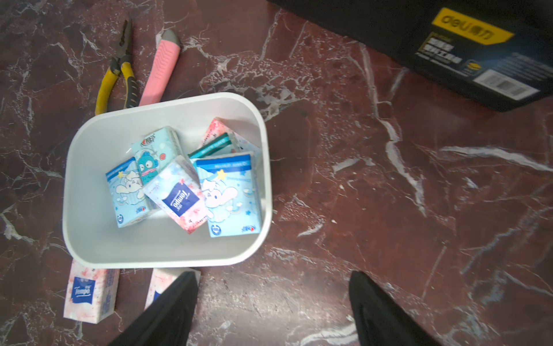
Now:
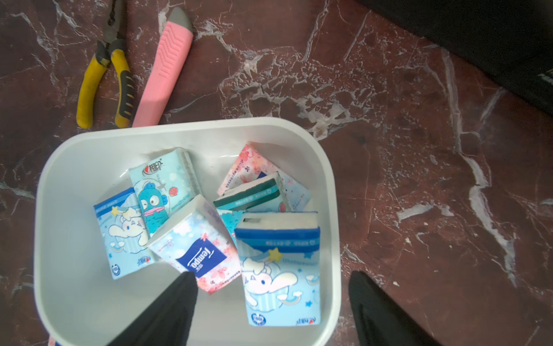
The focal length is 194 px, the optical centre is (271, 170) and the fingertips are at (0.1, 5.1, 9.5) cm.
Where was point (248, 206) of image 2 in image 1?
[210, 153]
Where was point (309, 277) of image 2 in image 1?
[245, 190]
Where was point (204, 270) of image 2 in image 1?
[183, 209]
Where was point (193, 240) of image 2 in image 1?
[173, 184]
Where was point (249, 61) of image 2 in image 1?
[221, 64]
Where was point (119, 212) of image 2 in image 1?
[124, 175]
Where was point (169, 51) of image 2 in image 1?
[162, 60]
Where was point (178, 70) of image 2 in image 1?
[169, 73]
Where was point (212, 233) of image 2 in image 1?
[187, 179]
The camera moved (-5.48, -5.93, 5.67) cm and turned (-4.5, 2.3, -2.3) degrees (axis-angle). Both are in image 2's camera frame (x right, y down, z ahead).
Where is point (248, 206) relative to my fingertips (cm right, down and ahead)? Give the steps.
Match in image 1: (210, 153)
Lens distortion: small
Without the rotation = (210, 153) rotated by (4.5, -2.3, 2.3) degrees = (202, 135)
Shift in y = 135 − 206 = -71 px
Pixels from centre = 135 − 170 = -35 px
Depth = (focal length × move down − pixels from centre × move ahead) ÷ shift = (194 × (-5.93) − (-35) × 5.67) ÷ (-71) = (-1150.42 − (-198.45)) ÷ (-71) = -951.97 ÷ (-71) = 13.4 cm
Right of the camera ≈ -1.6 cm
Down from the camera ≈ 2.3 cm
Offset = (right, down, depth) − fingertips = (-1.6, 2.3, 13.4) − (0.1, 5.1, 9.5) = (-1.7, -2.8, 3.9) cm
Between the fingers? no
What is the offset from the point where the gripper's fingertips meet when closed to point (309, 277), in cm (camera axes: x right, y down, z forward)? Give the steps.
Match in image 1: (245, 190)
Lens distortion: small
Without the rotation = (245, 190) rotated by (4.5, -2.3, 2.3) degrees = (237, 174)
Shift in y = 174 − 277 = -103 px
Pixels from centre = 174 − 170 = 4 px
Depth = (focal length × move down − pixels from centre × move ahead) ÷ shift = (194 × (-5.93) − 4 × 5.67) ÷ (-103) = (-1150.42 − 22.68) ÷ (-103) = -1173.1 ÷ (-103) = 11.4 cm
Right of the camera ≈ 2.2 cm
Down from the camera ≈ 5.9 cm
Offset = (right, down, depth) − fingertips = (2.2, 5.9, 11.4) − (0.1, 5.1, 9.5) = (2.1, 0.8, 1.9) cm
Between the fingers? maybe
